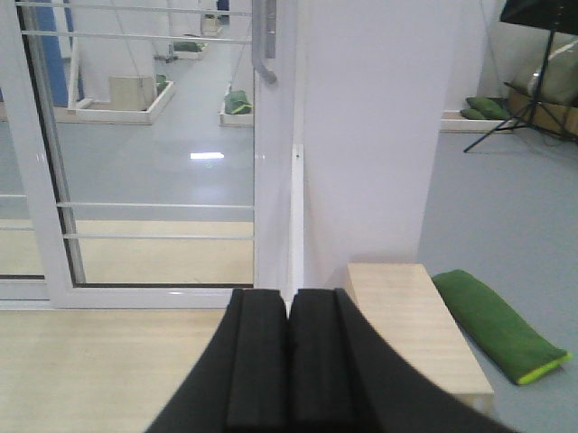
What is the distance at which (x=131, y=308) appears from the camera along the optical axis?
1.466 m

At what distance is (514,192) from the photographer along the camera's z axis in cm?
252.3

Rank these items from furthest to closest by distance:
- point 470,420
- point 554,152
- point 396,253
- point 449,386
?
1. point 554,152
2. point 396,253
3. point 449,386
4. point 470,420

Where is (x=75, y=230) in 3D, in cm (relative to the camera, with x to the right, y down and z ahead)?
(-63.2, 9.1, 135.5)

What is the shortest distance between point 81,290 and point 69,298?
0.162 feet

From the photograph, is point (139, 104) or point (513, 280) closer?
point (139, 104)

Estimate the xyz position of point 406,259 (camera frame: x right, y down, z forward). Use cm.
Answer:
(38.6, 19.0, 143.4)

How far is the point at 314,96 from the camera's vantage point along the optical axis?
1.217 m

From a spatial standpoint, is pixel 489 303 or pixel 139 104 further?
pixel 489 303

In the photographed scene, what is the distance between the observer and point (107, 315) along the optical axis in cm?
143.5

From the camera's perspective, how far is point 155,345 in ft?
4.347

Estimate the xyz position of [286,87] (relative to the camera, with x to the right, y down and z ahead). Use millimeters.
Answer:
(1, -303, 1197)

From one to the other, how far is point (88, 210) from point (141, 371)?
0.486m

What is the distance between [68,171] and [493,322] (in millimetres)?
1369

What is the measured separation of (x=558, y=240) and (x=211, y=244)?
1602 millimetres

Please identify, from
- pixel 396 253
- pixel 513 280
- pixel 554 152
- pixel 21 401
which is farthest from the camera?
pixel 554 152

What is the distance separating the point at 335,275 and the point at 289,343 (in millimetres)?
1363

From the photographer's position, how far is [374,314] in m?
1.174

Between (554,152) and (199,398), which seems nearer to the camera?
(199,398)

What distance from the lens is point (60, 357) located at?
1.268 meters

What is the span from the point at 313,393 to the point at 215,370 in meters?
0.020

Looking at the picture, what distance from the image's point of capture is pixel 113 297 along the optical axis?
1.446 m

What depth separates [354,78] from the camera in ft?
3.952
